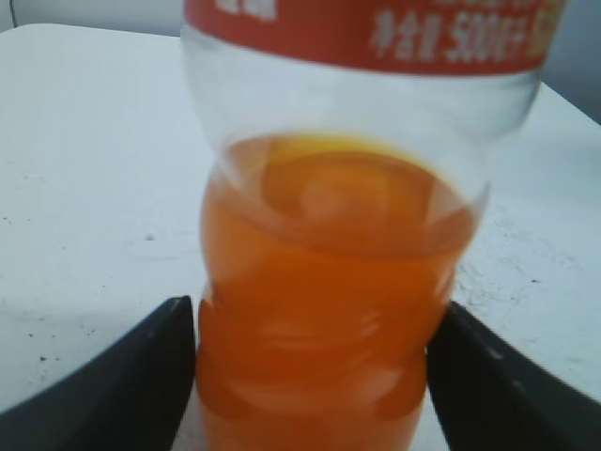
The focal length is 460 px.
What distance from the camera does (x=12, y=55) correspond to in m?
0.441

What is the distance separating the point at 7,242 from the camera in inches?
7.82

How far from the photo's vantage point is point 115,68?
421mm

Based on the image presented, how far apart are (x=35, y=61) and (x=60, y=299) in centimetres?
34.2

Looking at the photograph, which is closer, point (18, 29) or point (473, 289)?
point (473, 289)

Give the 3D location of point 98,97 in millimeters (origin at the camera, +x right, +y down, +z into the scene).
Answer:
(-155, -86, 355)

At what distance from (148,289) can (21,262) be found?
56mm

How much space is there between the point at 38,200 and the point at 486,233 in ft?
0.738

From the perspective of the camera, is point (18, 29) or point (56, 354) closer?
point (56, 354)

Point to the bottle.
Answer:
(319, 281)

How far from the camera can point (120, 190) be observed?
241mm

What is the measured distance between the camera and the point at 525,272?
8.44 inches

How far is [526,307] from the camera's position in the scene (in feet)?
0.630

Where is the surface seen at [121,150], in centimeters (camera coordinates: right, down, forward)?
(-10.8, -3.6, 28.0)

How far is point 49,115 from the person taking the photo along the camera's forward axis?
0.321 m

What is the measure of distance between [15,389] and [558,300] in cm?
20.4

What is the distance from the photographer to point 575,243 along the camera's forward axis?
0.239 m
